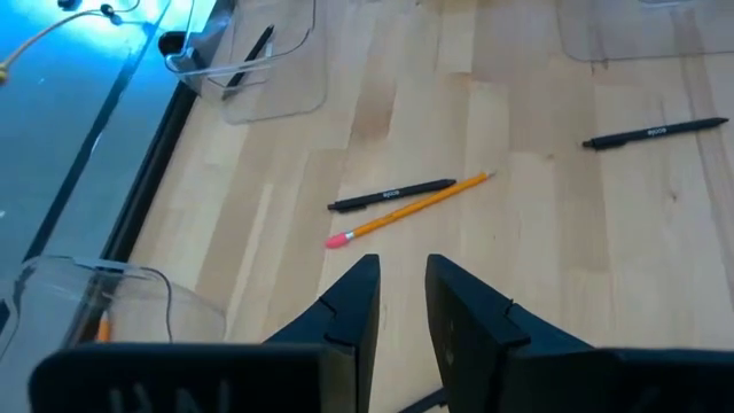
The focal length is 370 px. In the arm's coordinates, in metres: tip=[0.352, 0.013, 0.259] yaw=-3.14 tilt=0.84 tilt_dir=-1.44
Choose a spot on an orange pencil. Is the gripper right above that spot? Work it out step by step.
Orange pencil: at (407, 210)
Spot straight below the gripper: (423, 363)
Gap right in the image: about -0.008 m
Gap up in the image: about 0.154 m
Image right, in the arm's axes = (cos(yaw), sin(yaw)) = (cos(-3.14), sin(-3.14)) = (-1.000, -0.002)
Image up, in the arm's axes = (-sin(yaw), cos(yaw)) = (0.002, -1.000)
Move = gap right * image right + gap up * image up = -0.008 * (-1.000, -0.002) + 0.154 * (0.002, -1.000) = (0.008, -0.154) m
Goal = tip + move = (0.352, 0.013) + (0.008, -0.154) = (0.360, -0.141) m
Distance to move = sqrt(0.008^2 + (-0.154)^2) = 0.154 m
Lined up (within 0.02 m)? 0.154 >= 0.02, so no
